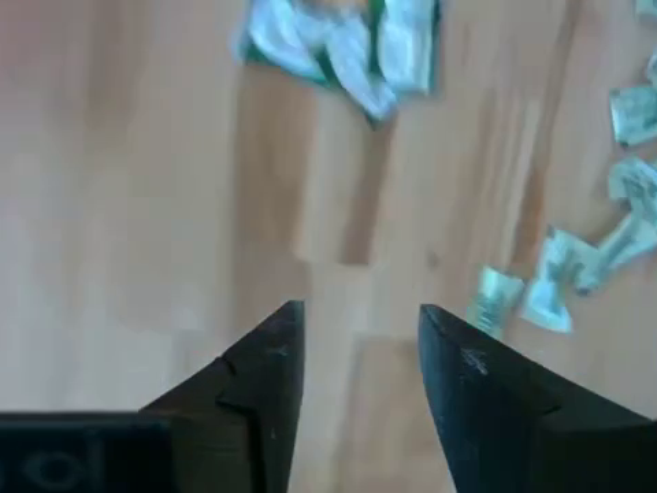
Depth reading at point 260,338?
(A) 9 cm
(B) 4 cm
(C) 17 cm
A
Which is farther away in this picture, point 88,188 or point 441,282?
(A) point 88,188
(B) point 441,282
B
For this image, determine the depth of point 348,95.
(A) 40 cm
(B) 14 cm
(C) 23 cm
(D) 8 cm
C
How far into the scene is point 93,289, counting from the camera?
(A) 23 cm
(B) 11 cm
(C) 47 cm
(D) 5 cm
A
